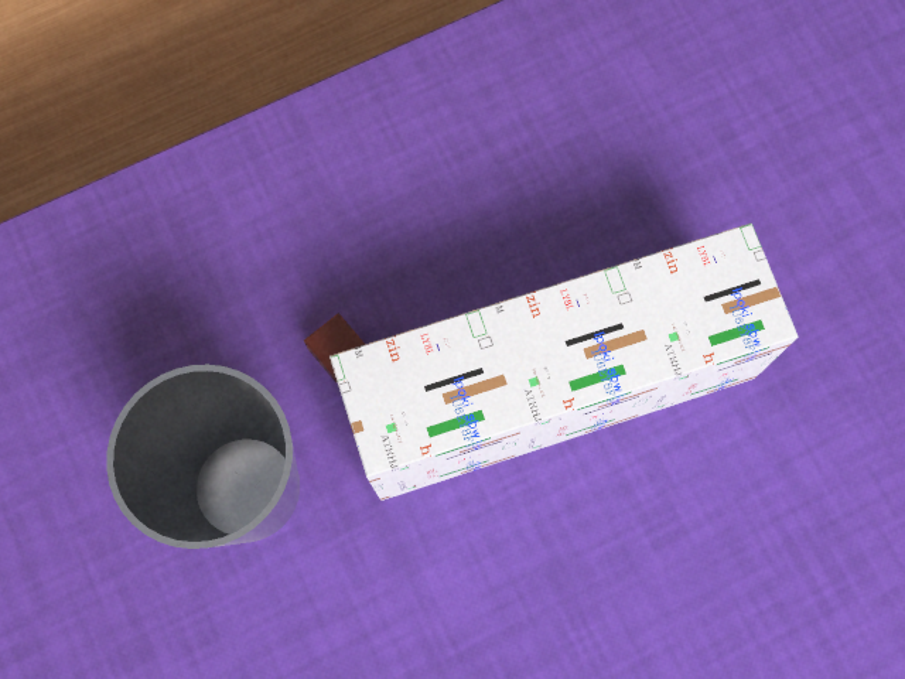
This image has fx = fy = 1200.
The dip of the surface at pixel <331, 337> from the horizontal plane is 0°.
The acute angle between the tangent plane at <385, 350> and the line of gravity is 90°.
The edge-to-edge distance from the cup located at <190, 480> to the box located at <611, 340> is 3 centimeters.
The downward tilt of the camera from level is 76°.
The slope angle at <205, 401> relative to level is 84°.
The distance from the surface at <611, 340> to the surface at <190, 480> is 23 centimeters.
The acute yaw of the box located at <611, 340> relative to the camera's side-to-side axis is 18°.
